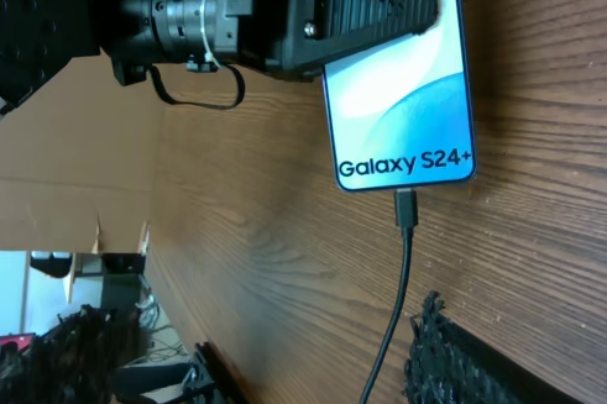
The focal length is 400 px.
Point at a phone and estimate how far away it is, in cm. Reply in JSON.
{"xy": [398, 92], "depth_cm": 21.1}
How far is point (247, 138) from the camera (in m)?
0.53
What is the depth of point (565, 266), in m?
0.21
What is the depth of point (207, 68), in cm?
25.6
